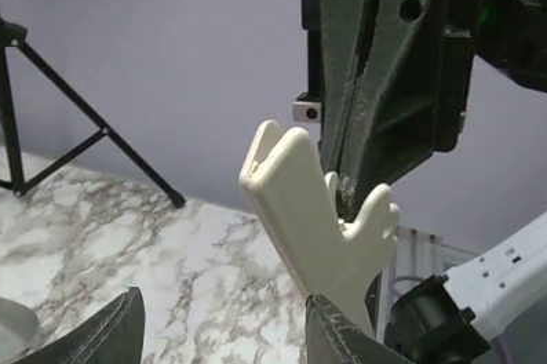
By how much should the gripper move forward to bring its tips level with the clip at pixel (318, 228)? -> 1.4 centimeters or so.
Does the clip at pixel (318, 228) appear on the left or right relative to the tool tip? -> From what I can see, right.
